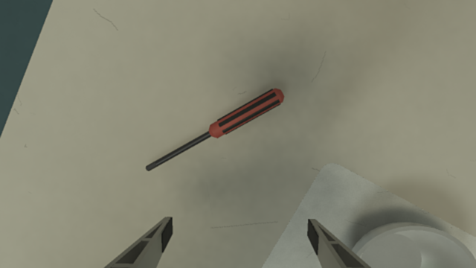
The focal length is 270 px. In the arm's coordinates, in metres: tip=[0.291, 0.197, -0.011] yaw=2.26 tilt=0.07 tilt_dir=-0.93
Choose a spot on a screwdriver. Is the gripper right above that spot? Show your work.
Screwdriver: pixel (230, 122)
Spot straight below the gripper: (247, 180)
Offset right in the picture ≈ -0.013 m
Offset up in the picture ≈ 0.050 m
Picture right, in the arm's axes = (cos(yaw), sin(yaw)) = (cos(2.26), sin(2.26)) = (-0.636, 0.772)
Picture up, in the arm's axes = (-sin(yaw), cos(yaw)) = (-0.772, -0.636)
Move = offset right × picture right + offset up × picture up = -0.013 × (-0.636, 0.772) + 0.050 × (-0.772, -0.636) = (-0.030, -0.042) m
Goal = tip + move = (0.291, 0.197) + (-0.030, -0.042) = (0.261, 0.155) m
Length of the move = √((-0.030)² + (-0.042)²) = 0.052 m
Lined up (within 0.02 m)? 0.052 ≥ 0.02, so no
